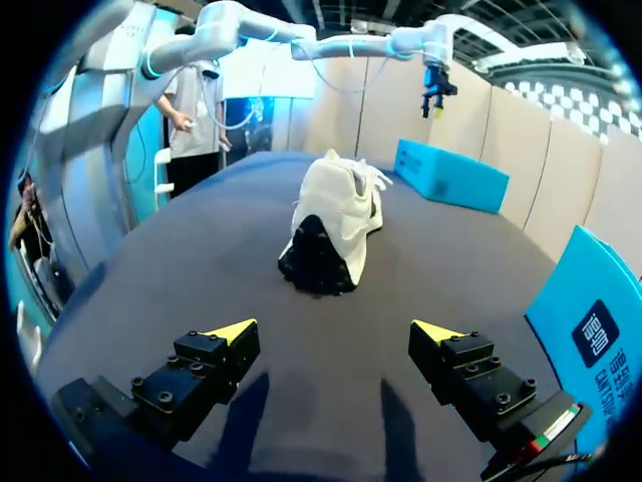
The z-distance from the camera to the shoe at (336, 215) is 17.4 centimetres.
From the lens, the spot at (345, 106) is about 170.2 centimetres away.
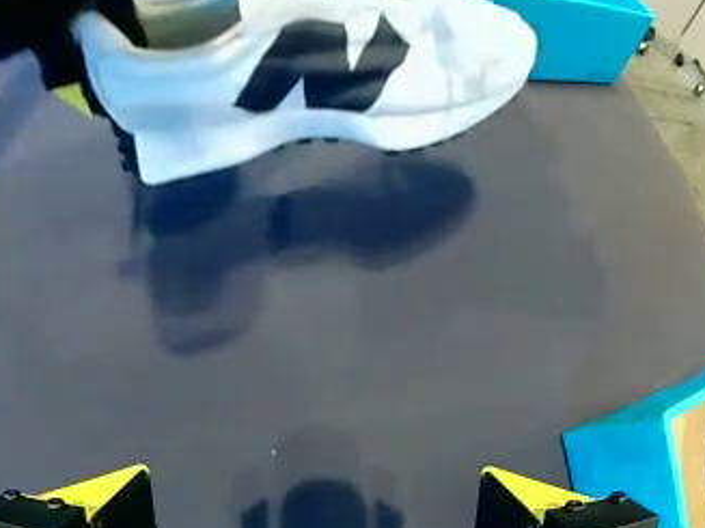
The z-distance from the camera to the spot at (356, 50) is 22.7 centimetres.
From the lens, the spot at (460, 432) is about 35.3 centimetres away.
